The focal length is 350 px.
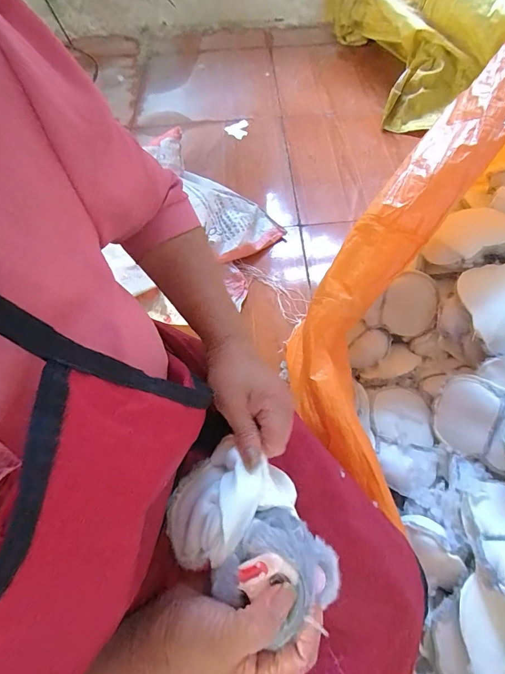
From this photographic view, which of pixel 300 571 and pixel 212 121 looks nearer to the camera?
pixel 300 571

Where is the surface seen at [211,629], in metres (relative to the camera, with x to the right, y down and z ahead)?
(-0.025, 0.198, 0.272)

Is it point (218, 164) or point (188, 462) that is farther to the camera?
point (218, 164)

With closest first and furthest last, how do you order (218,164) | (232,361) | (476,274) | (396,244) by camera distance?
(232,361) < (396,244) < (476,274) < (218,164)

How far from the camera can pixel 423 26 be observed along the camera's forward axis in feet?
3.57

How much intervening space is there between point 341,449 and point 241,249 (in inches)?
25.09

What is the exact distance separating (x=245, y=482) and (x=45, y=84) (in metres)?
0.31

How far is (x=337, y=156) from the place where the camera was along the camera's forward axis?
1.19 m

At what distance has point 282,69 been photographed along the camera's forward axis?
1.37 meters

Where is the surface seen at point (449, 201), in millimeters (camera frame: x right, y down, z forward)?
(321, -221, 523)

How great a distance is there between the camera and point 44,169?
19.7 cm

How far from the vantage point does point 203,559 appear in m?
0.31

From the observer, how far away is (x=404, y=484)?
605 mm

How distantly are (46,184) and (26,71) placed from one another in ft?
0.18

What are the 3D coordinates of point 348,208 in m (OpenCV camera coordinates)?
(0.316, -0.422, 1.083)

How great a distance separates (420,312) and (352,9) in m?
1.39

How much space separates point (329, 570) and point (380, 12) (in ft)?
5.49

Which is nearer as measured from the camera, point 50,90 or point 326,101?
point 50,90

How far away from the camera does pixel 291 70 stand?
135.3cm

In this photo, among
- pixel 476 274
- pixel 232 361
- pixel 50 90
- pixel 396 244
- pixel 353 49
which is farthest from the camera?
pixel 353 49

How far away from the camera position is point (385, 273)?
0.57 m

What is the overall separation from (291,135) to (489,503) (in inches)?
52.19

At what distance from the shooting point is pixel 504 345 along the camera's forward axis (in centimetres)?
57.1
